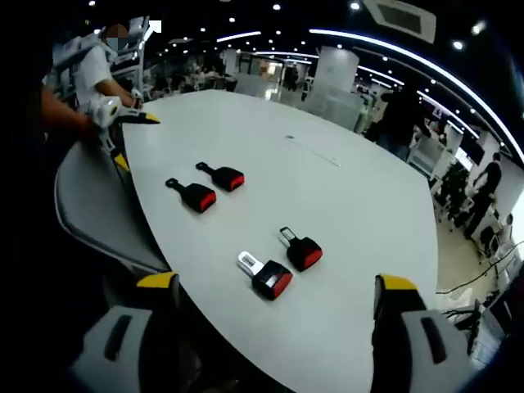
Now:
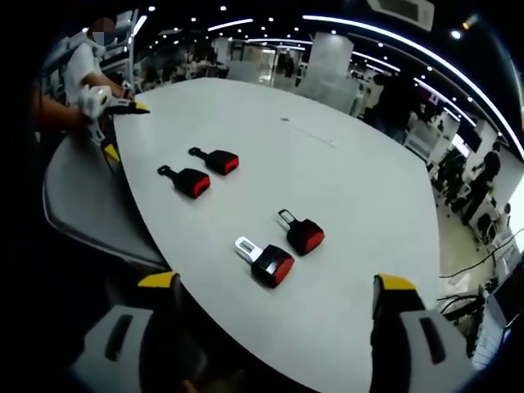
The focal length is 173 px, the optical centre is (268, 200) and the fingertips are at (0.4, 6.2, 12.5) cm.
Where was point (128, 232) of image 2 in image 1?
[137, 241]
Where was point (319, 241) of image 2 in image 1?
[317, 258]
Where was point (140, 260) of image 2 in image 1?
[147, 268]
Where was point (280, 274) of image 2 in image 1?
[279, 288]
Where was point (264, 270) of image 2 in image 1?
[264, 284]
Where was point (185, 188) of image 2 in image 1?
[192, 202]
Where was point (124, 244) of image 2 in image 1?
[132, 252]
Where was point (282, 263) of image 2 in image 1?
[281, 277]
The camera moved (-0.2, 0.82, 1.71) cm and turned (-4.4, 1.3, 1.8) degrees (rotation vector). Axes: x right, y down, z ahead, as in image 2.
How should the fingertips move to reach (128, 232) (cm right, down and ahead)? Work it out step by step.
Same point in image 1: (137, 241)
Lens distortion: too large to triangulate
Depth ≈ 21.9 cm
Right of the camera ≈ -23.5 cm
Down from the camera ≈ 5.4 cm
From the fingertips = (right, down, depth) − fingertips = (-23.5, 5.4, 21.9) − (0.4, 6.2, 12.5) = (-23.9, -0.8, 9.4) cm
Between the fingers? no
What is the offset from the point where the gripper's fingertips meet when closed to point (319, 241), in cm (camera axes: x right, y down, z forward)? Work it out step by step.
Same point in image 1: (317, 258)
Lens distortion: small
With the camera's turn undone = (317, 258) rotated by (4.4, -1.3, -1.8) degrees = (313, 242)
Parallax in x = 313 − 319 = -6 px, too small to triangulate
Depth ≈ 26.5 cm
Right of the camera ≈ 8.3 cm
Down from the camera ≈ 6.6 cm
From the fingertips = (right, down, depth) − fingertips = (8.3, 6.6, 26.5) − (0.4, 6.2, 12.5) = (7.9, 0.4, 14.0) cm
Between the fingers? no
